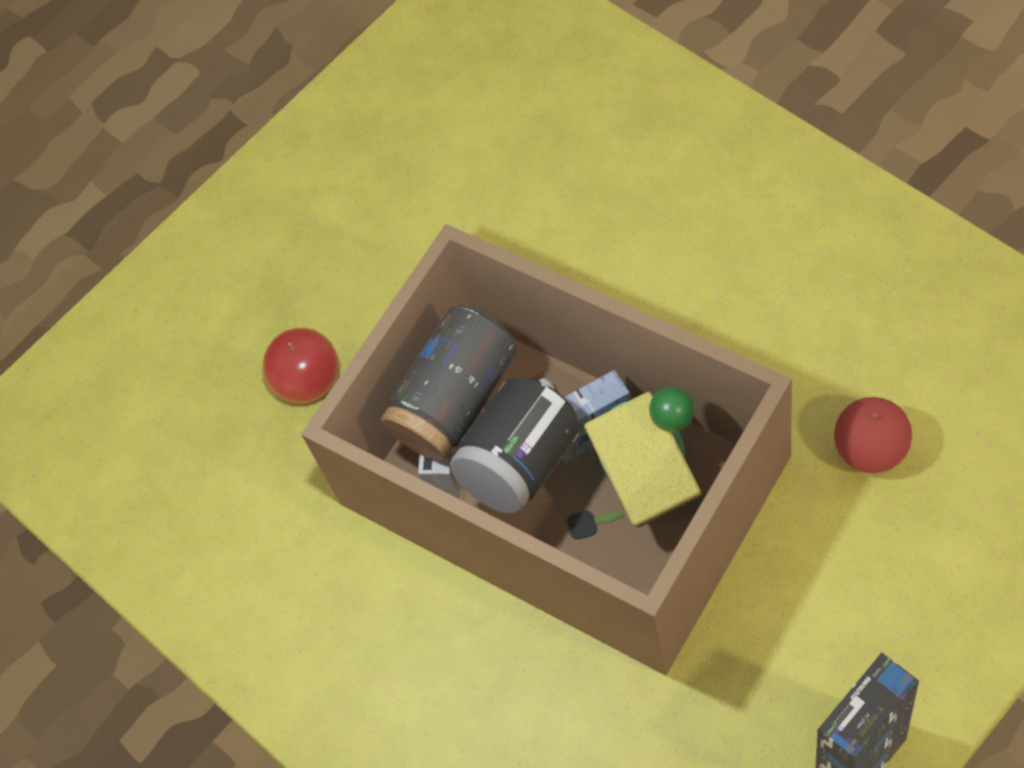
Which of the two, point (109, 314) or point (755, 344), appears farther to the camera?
point (109, 314)

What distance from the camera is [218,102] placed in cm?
302.8

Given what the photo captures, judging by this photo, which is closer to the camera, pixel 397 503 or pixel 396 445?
pixel 397 503

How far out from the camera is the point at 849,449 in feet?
5.582

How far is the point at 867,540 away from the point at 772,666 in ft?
0.519

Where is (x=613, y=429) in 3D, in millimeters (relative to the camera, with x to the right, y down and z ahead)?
(97, 43, 1682)

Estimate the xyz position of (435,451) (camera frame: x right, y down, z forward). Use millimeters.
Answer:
(-73, 64, 1681)

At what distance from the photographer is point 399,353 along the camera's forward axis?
5.716ft

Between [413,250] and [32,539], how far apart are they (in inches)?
41.53

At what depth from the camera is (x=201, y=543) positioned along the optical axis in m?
1.809

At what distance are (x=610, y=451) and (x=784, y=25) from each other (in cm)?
146.7

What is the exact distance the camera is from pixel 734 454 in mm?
1586

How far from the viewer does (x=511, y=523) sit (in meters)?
1.768

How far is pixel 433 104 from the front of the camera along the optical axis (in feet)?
6.635

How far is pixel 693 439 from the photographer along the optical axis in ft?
5.848

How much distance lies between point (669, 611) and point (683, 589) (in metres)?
0.026

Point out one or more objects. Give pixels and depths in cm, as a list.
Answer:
- box (869, 719): 145.1 cm
- ball (671, 409): 163.6 cm

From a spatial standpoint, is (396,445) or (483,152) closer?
(396,445)
